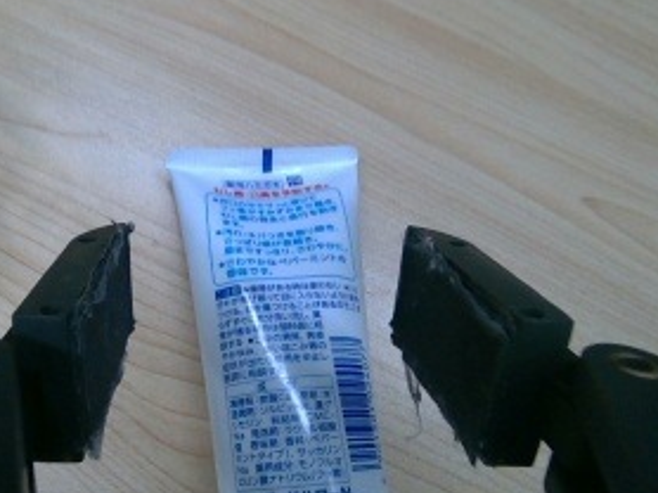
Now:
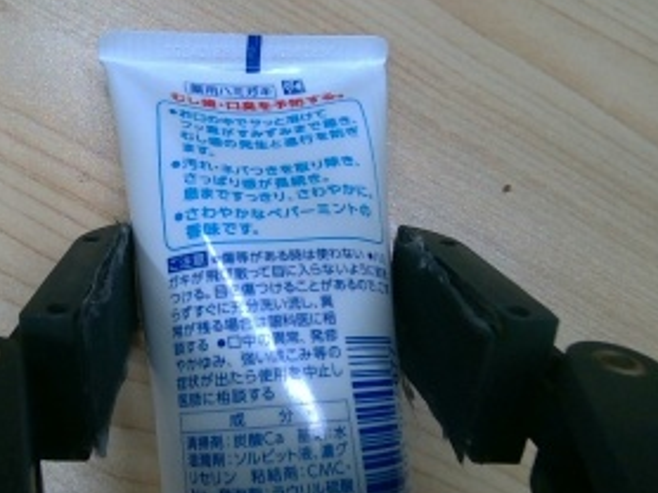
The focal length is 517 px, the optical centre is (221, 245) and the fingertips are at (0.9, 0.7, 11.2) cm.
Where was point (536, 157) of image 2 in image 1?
[470, 224]
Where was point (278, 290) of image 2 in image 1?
[285, 308]
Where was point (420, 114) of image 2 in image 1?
[385, 197]
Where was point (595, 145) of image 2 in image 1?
[513, 215]
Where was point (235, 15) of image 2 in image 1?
[255, 135]
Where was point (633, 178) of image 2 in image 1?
[542, 237]
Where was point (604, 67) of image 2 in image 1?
[515, 161]
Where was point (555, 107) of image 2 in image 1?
[481, 189]
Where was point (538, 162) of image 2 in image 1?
[472, 227]
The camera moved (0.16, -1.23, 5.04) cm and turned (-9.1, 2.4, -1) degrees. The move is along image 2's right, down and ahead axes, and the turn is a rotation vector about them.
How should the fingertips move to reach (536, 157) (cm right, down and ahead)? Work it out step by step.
Same point in image 1: (470, 224)
Lens distortion: small
Corrected for the turn = (470, 224) rotated by (9.1, -2.4, 1) degrees = (449, 146)
Disparity in x = 449 - 536 = -87 px
Pixels from centre = 449 - 221 = 228 px
Depth = (focal length * move right - pixels from centre * move ahead) / disparity = (517 * 0.16 - 228 * 5.04) / (-87) = (82.72 - 1149.12) / (-87) = -1066.4 / (-87) = 12.3 cm
Right of the camera = (x - centre x) * depth / focal length = (536 - 221) * 12.3 / 517 = 7.5 cm
Down from the camera = (y - centre y) * depth / focal length = (157 - 245) * 12.3 / 517 = -2.1 cm
From the fingertips = (right, down, depth) - fingertips = (7.5, -2.1, 12.3) - (0.9, 0.7, 11.2) = (6.6, -2.8, 1.1) cm
Is that point where the fingertips would close? no
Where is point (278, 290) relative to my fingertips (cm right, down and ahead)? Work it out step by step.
Same point in image 1: (285, 308)
Lens distortion: small
Corrected for the turn = (285, 308) rotated by (9.1, -2.4, 1) degrees = (262, 226)
Disparity in y = 226 - 290 = -64 px
Pixels from centre = 226 - 245 = -19 px
Depth = (focal length * move down - pixels from centre * move ahead) / disparity = (517 * (-1.23) - (-19) * 5.04) / (-64) = (-635.91 - (-95.76)) / (-64) = -540.15 / (-64) = 8.4 cm
Right of the camera = (x - centre x) * depth / focal length = (278 - 221) * 8.4 / 517 = 0.9 cm
Down from the camera = (y - centre y) * depth / focal length = (290 - 245) * 8.4 / 517 = 0.7 cm
From the fingertips = (right, down, depth) - fingertips = (0.9, 0.7, 8.4) - (0.9, 0.7, 11.2) = (0.0, 0.0, -2.8) cm
Is that point where the fingertips would close? maybe
